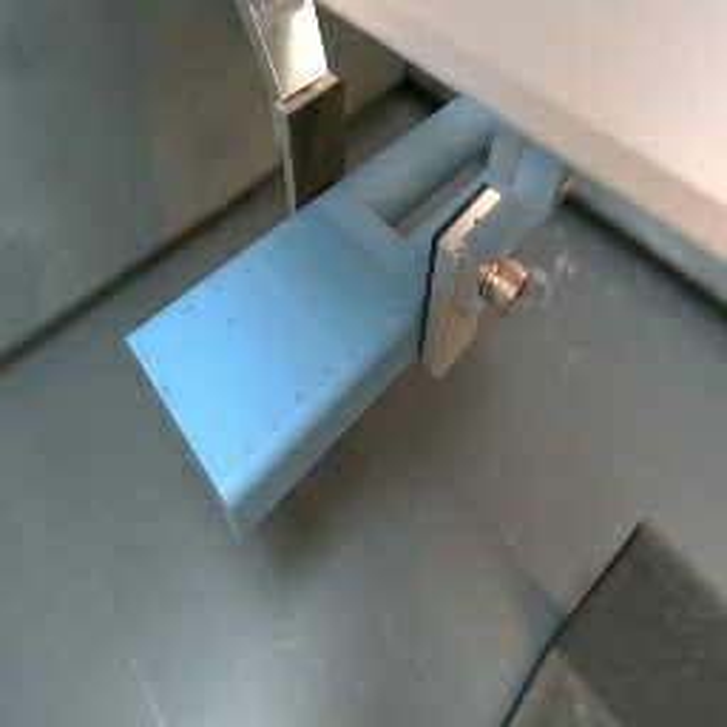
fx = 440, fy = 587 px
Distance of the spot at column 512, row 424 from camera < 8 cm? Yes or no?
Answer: no
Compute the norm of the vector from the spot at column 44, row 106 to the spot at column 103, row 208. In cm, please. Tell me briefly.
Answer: Roughly 3.7 cm in a straight line.
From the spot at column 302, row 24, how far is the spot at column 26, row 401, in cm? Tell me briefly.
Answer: Around 16.2 cm, point to point.
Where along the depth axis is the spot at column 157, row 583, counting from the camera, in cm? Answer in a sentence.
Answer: The spot at column 157, row 583 sits about 15.5 cm away.
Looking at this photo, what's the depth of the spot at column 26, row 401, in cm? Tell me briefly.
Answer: Estimated at 18.7 cm.
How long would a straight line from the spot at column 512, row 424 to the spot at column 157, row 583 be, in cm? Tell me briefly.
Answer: Close to 14.3 cm.
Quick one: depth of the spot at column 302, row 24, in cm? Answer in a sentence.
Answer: That's 13.3 cm.
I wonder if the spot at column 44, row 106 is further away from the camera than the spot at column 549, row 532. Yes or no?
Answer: yes
